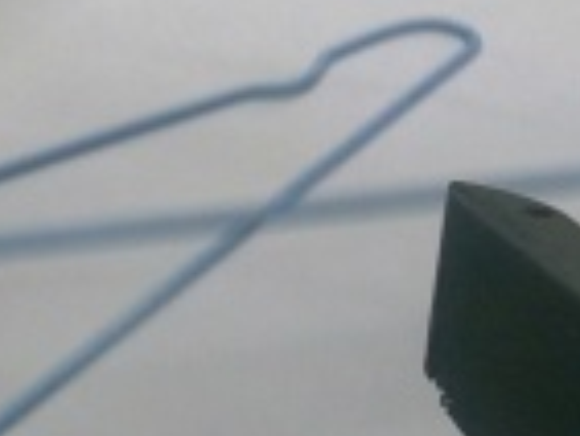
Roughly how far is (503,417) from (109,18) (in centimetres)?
32.2

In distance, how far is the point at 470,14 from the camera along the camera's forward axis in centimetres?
36.3

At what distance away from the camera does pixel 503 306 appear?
3.64 inches

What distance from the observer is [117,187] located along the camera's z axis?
308 millimetres

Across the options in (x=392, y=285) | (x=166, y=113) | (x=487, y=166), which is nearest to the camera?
(x=392, y=285)

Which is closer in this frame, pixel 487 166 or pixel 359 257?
pixel 359 257

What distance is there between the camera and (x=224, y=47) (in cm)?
36.1

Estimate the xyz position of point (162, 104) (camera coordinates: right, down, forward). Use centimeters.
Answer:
(-4.9, -4.3, 33.7)

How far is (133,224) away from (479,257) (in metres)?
0.211

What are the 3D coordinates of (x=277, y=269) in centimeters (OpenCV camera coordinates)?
(-0.5, 1.6, 27.9)

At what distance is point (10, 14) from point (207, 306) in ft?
0.643

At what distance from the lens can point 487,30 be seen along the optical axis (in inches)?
14.01

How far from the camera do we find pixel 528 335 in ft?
0.292

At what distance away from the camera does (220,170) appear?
1.020 ft

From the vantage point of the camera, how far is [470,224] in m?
0.097

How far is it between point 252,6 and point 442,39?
0.259ft

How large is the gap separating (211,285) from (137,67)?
0.119 metres

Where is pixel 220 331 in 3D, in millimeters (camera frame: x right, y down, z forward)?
(-21, 33, 264)

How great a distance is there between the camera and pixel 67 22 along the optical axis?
14.95 inches

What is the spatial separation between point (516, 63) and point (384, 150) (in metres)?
0.064

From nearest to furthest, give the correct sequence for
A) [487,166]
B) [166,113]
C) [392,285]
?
[392,285]
[487,166]
[166,113]

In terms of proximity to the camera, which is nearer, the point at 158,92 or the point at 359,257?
the point at 359,257
